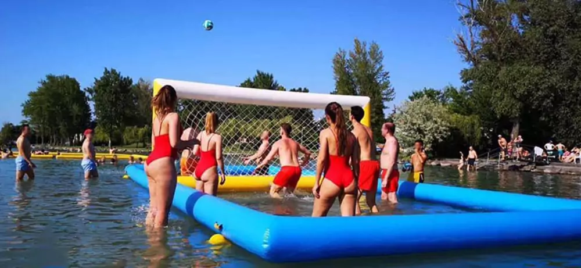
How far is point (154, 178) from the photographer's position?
17.4ft

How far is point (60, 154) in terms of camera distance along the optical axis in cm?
2542

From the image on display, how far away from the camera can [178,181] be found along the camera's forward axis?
9914 millimetres

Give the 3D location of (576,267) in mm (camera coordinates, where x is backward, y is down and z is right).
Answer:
(-4809, 1236, 2658)

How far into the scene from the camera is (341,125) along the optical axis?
532 cm

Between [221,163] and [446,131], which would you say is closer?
[221,163]

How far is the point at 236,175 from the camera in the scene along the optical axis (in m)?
11.2

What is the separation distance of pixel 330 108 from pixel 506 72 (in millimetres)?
24841

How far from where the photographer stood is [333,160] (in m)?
5.34

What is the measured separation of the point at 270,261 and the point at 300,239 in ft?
1.19

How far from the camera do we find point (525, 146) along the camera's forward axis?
101ft

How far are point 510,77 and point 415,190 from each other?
66.1 feet

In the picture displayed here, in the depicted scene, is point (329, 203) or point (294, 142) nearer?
point (329, 203)

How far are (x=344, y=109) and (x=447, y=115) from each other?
1988 cm

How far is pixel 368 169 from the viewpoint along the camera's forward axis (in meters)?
7.00

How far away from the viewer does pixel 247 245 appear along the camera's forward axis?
4762 mm

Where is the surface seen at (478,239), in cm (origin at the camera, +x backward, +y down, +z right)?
(-526, 107, 191)

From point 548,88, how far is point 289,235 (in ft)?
83.4

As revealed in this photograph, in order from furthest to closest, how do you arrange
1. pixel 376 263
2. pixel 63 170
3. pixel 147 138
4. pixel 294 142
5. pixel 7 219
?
pixel 147 138
pixel 63 170
pixel 294 142
pixel 7 219
pixel 376 263

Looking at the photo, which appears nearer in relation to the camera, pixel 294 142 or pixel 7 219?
pixel 7 219

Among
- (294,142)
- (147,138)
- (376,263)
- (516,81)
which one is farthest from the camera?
(147,138)

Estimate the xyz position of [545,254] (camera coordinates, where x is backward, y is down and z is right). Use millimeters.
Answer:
(-5367, 1247, 2642)

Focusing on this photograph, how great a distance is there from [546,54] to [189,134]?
79.3ft
